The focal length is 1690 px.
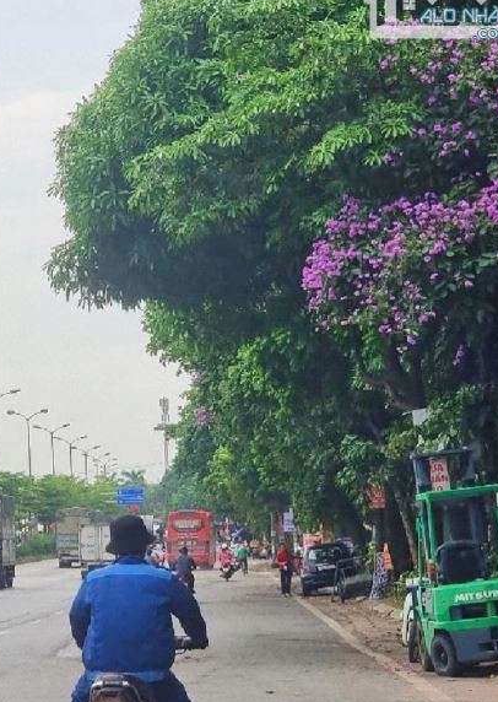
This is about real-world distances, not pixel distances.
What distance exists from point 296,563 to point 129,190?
51.5m

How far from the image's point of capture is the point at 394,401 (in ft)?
87.9

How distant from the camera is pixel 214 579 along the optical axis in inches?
2766

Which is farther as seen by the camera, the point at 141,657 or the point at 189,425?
the point at 189,425

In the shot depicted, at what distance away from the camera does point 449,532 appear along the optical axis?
2125 centimetres

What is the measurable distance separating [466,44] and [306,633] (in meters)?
13.4

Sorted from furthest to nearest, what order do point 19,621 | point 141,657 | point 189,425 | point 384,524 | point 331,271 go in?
point 189,425 > point 384,524 > point 19,621 > point 331,271 > point 141,657

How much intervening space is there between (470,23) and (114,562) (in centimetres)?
1268

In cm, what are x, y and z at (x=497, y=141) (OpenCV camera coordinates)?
(287, -242, 1960)

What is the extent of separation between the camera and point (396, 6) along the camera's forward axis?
19.6 metres

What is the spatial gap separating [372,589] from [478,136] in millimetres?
24089

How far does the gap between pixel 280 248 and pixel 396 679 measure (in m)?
6.53

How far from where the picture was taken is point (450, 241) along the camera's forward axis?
19.6m

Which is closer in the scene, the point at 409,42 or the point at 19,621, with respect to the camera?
the point at 409,42

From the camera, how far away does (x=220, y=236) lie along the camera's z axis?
77.4ft

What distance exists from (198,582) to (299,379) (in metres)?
36.7

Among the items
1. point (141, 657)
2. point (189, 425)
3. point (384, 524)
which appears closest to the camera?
point (141, 657)

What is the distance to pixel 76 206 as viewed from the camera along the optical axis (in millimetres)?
24723

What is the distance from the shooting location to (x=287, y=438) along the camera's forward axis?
4285 cm

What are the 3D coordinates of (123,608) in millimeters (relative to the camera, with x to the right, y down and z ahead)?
(-596, 1219, 8026)

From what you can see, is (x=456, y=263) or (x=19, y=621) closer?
(x=456, y=263)

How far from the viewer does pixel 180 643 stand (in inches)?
334

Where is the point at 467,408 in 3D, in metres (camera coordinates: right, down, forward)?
(2.94, 0.77, 22.75)
